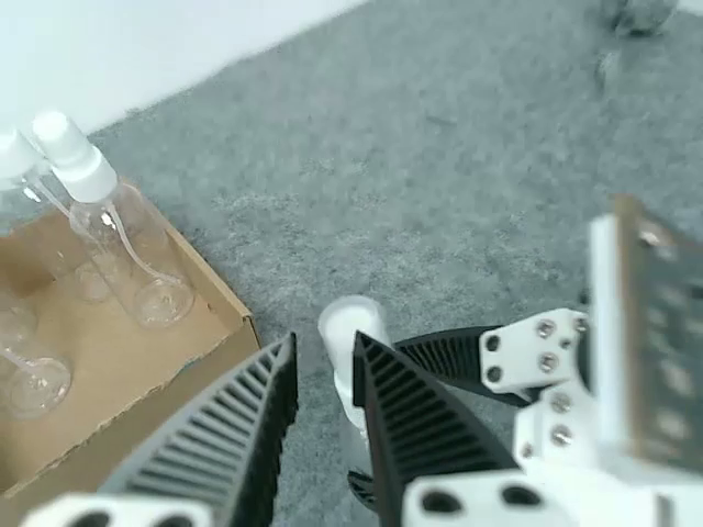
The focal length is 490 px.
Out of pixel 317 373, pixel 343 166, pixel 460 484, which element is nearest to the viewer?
pixel 460 484

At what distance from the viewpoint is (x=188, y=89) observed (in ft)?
1.71

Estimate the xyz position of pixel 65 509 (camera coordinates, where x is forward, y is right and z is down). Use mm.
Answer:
(70, -40, 35)

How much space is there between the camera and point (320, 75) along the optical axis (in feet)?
1.72

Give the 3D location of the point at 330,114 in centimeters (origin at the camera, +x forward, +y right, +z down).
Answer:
(48.2, -2.0, -14.8)

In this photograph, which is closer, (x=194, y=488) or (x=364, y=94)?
(x=194, y=488)

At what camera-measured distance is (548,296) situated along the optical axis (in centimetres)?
32.9

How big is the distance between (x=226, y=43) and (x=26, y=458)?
0.43m

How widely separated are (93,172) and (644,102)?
46.3 cm

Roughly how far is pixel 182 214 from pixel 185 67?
0.20 metres

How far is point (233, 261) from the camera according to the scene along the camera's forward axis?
14.50 inches

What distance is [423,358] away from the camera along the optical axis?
0.21 m

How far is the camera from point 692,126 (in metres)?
0.43

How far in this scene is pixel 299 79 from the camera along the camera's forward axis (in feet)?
1.71

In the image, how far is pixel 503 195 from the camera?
0.39 meters

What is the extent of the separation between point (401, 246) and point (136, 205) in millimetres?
181

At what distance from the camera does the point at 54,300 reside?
0.37 meters

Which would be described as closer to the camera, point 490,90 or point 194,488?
point 194,488

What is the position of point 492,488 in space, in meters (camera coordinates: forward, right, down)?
(0.072, 0.021, 0.032)

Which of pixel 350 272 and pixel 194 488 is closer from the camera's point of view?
pixel 194 488

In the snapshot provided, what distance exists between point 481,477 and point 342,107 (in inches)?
17.90

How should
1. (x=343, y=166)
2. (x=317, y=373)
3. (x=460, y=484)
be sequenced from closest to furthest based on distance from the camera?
1. (x=460, y=484)
2. (x=317, y=373)
3. (x=343, y=166)

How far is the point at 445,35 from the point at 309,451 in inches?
18.28
